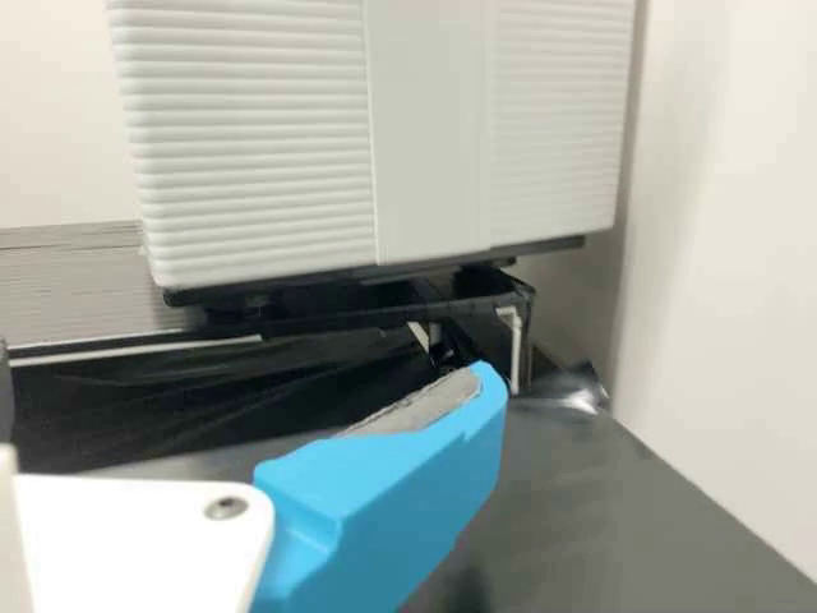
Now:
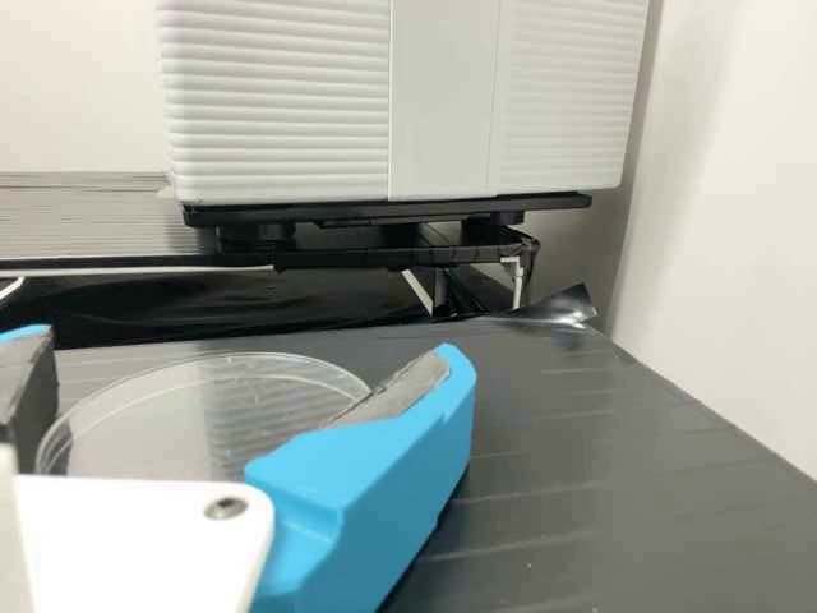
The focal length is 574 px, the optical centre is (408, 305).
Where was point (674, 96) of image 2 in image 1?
[660, 133]
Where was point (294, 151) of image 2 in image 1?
[275, 224]
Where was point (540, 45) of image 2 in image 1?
[520, 95]
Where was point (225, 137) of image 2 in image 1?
[201, 217]
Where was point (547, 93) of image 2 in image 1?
[531, 143]
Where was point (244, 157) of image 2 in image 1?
[223, 236]
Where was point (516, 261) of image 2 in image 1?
[512, 311]
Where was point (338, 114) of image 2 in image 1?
[319, 182]
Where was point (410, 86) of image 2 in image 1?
[390, 147]
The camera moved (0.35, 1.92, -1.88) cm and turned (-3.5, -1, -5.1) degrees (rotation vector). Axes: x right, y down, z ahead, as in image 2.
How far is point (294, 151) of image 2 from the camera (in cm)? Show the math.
Same point in image 1: (275, 224)
Lens distortion: small
With the camera's turn undone = (275, 224) rotated by (3.5, 1, 5.1) degrees = (293, 177)
Parallax in y = 177 − 151 = 26 px
Pixels from centre = 177 − 305 = -128 px
Depth = (focal length × move down − pixels from centre × move ahead) / parallax = (574 × 1.92 − (-128) × (-1.88)) / 26 = (1102.08 − 240.64) / 26 = 861.44 / 26 = 33.1 cm
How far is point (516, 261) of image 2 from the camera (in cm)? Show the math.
Same point in image 1: (512, 311)
Lens distortion: small
With the camera's turn undone = (512, 311) rotated by (3.5, 1, 5.1) degrees = (523, 286)
Parallax in y = 286 − 261 = 25 px
Pixels from centre = 286 − 305 = -19 px
Depth = (focal length × move down − pixels from centre × move ahead) / parallax = (574 × 1.92 − (-19) × (-1.88)) / 25 = (1102.08 − 35.72) / 25 = 1066.36 / 25 = 42.7 cm
